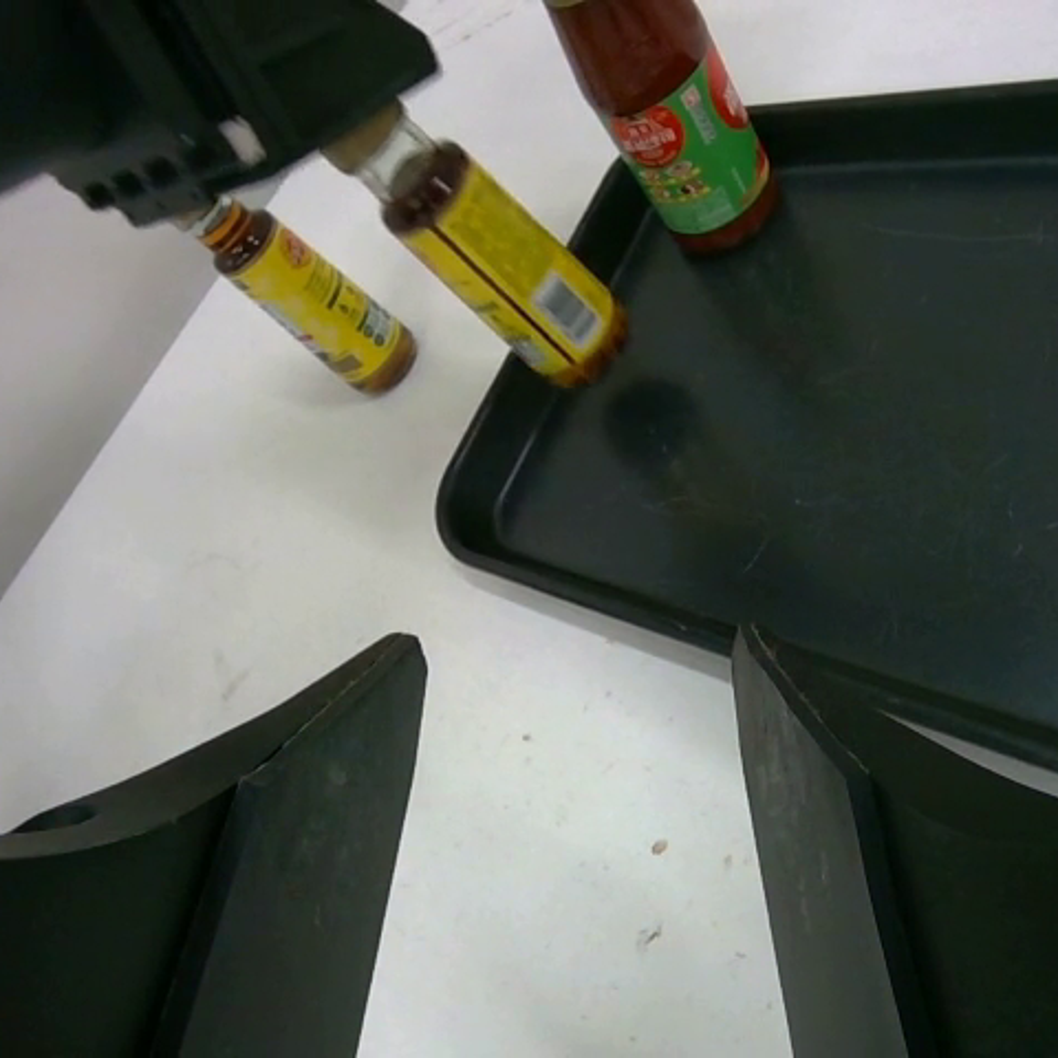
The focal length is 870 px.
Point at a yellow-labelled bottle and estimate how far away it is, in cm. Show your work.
Pixel: (285, 276)
Edge pixels: (276, 318), (325, 261)
Span in pixels = √((325 - 276)² + (318 - 261)²) = 75 px
True span ≈ 3.7 cm
Depth = focal length × true span / span in pixels = 870 × 3.7 / 75 = 42.9 cm
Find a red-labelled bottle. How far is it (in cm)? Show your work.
Pixel: (642, 56)
Edge pixels: (613, 136), (731, 80)
Span in pixels = √((731 - 613)² + (136 - 80)²) = 131 px
True span ≈ 5.0 cm
Depth = focal length × true span / span in pixels = 870 × 5.0 / 131 = 33.2 cm
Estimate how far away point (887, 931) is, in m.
0.070
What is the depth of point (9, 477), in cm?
63.7
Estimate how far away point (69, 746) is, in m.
0.480
